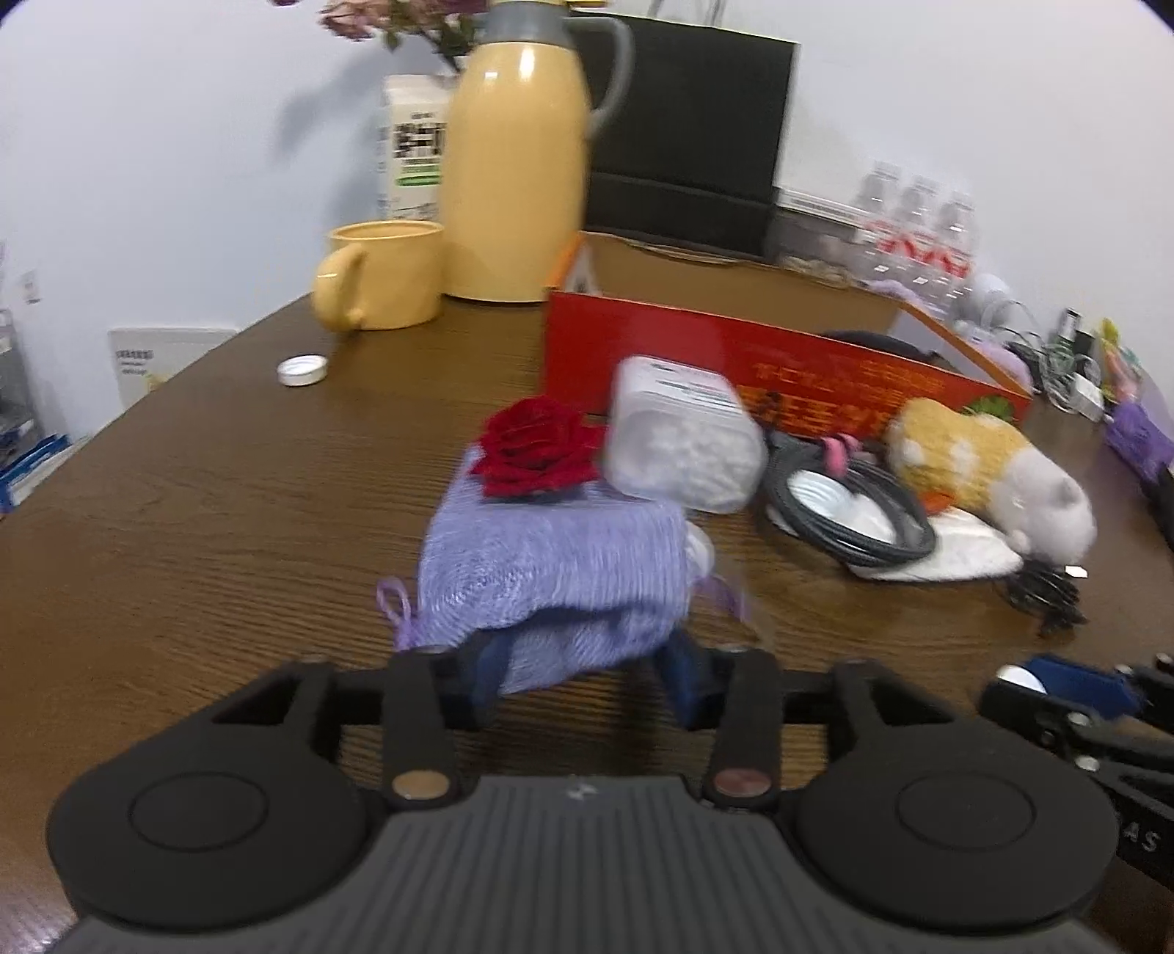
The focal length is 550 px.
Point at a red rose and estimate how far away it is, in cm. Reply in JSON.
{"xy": [536, 448], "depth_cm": 22.5}
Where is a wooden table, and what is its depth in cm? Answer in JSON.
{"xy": [184, 529], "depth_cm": 19.7}
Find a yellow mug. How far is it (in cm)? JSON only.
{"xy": [382, 283], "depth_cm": 38.2}
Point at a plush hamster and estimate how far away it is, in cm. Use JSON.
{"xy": [991, 470], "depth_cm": 23.7}
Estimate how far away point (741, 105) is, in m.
0.469
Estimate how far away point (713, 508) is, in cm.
24.0
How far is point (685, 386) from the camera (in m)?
0.250
